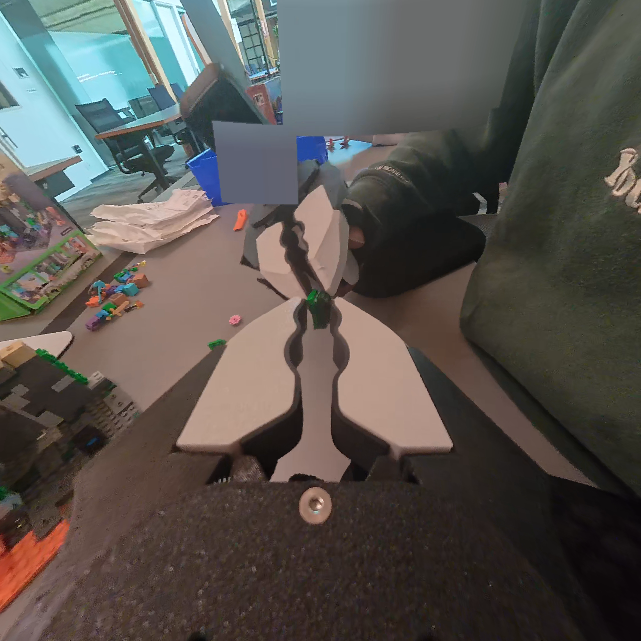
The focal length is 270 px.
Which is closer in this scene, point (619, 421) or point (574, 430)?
point (619, 421)

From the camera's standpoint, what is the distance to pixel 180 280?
1.408ft

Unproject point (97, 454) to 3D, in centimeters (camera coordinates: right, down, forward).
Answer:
(-19.2, 11.5, 23.2)

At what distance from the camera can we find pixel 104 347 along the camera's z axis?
0.345 meters

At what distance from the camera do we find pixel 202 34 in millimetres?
787

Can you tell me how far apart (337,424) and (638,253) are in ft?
0.535

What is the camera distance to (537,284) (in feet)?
0.598

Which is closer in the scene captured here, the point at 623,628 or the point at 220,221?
the point at 623,628

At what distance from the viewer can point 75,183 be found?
14.635 feet

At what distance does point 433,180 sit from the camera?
31.9cm

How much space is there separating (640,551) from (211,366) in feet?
0.688

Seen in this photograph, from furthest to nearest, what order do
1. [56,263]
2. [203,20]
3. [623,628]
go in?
[203,20], [56,263], [623,628]

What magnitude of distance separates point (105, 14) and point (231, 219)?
6792 mm

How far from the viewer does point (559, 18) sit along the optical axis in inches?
7.52

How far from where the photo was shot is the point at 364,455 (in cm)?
6.9

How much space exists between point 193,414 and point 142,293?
436mm

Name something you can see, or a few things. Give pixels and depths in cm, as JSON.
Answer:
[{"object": "partly built grey lego model", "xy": [45, 426], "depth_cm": 25.4}, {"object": "grey table", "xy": [194, 294], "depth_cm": 39.1}, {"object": "set box", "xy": [38, 263], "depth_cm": 45.2}]

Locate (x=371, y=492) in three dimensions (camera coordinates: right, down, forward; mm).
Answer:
(10, 33, 51)
